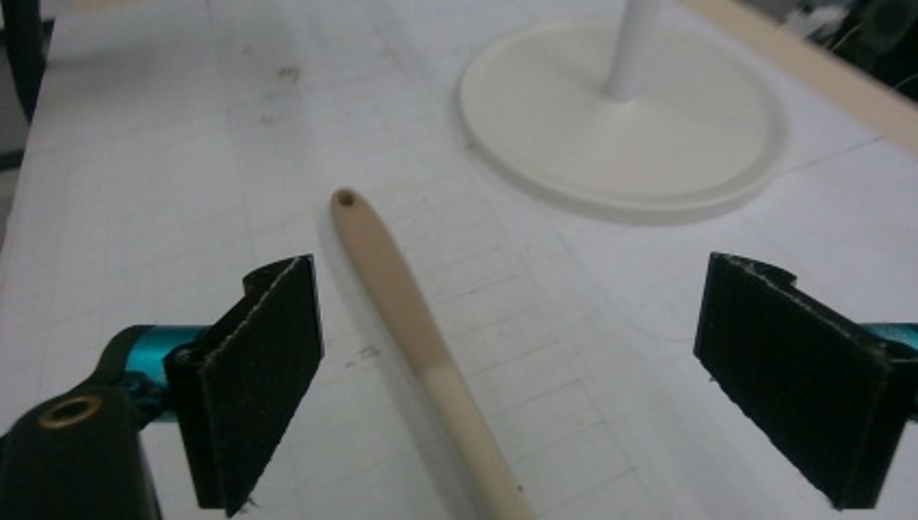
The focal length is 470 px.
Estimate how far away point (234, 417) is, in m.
0.065
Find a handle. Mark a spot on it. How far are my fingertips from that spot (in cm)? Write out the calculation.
Where the fingertips would meet: at (496, 286), depth ≈ 11.2 cm
Handle: at (371, 248), depth ≈ 22.3 cm
Forward = object depth - fingertip depth = 22.3 - 11.2 = 11.1 cm
Right of the fingertips ≈ -5.0 cm
Down from the fingertips ≈ -1.2 cm
Total distance = sqrt(forward^2 + right^2 + down^2) = sqrt(11.1^2 + (-5.0)^2 + (-1.2)^2) = 12.2 cm
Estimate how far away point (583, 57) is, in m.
0.335
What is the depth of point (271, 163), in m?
0.286
